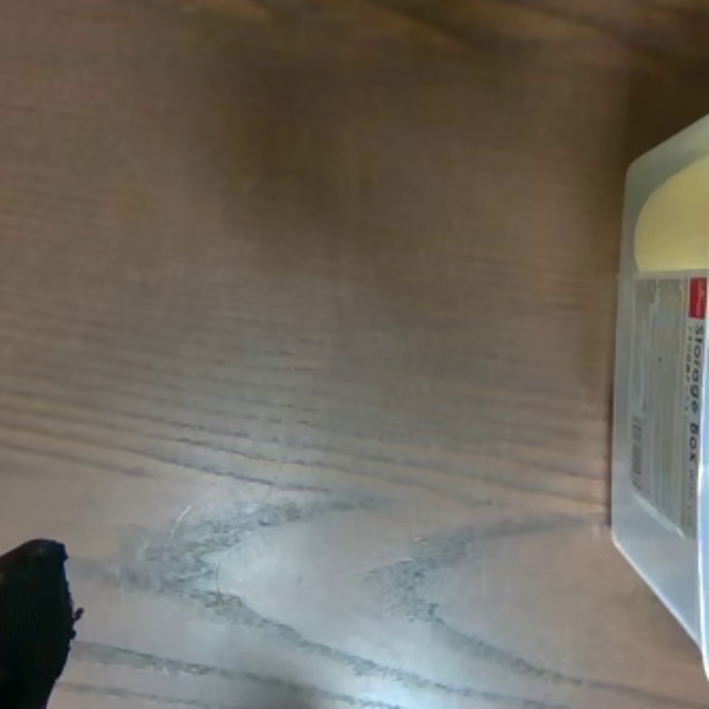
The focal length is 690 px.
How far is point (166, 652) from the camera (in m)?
0.27
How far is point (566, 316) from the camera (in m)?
0.28
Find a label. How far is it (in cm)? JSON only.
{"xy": [667, 297], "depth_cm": 22.5}
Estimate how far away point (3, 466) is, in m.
0.26
